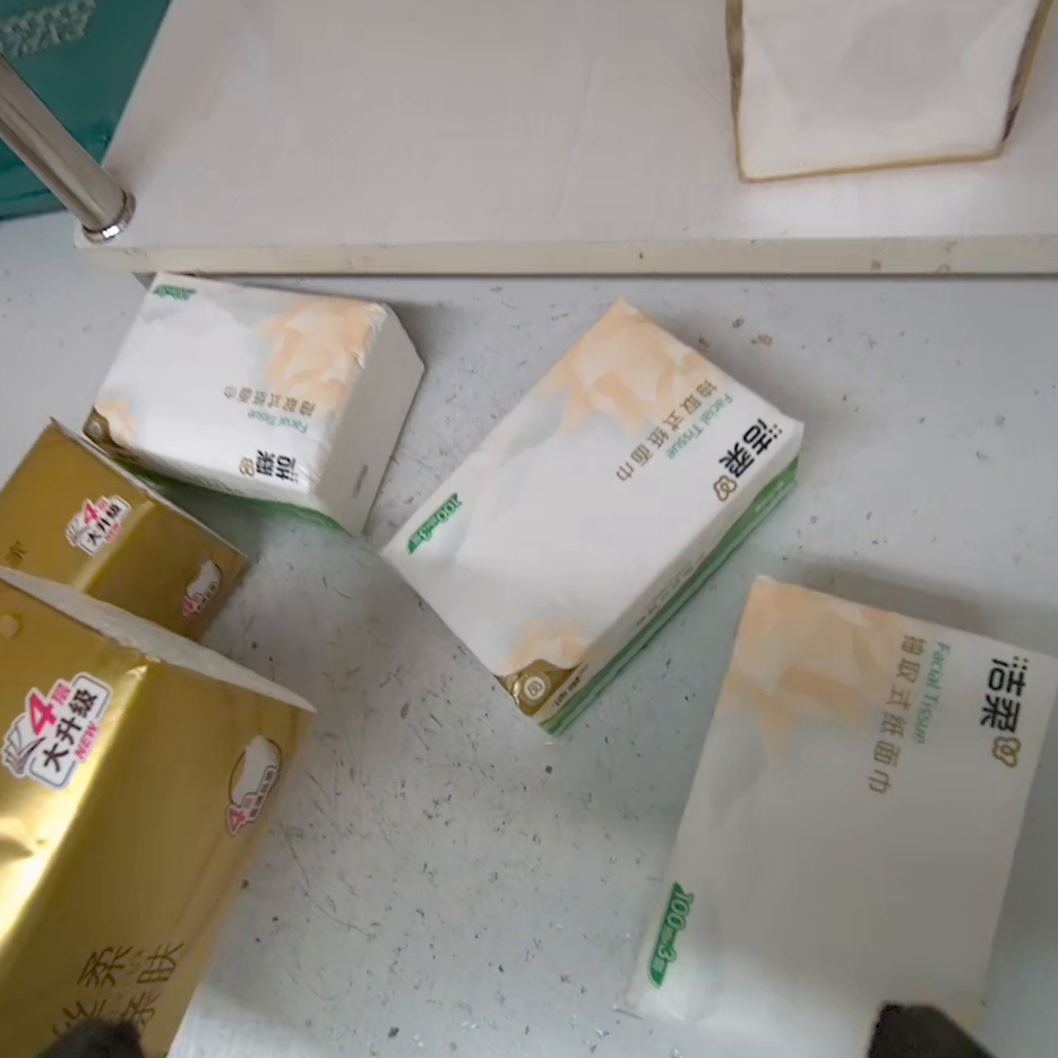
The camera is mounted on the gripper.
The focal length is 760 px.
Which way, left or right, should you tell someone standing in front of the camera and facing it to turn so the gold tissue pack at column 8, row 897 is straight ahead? right
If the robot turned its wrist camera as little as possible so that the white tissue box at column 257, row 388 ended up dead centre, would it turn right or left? left
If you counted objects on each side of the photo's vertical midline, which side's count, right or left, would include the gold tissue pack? left
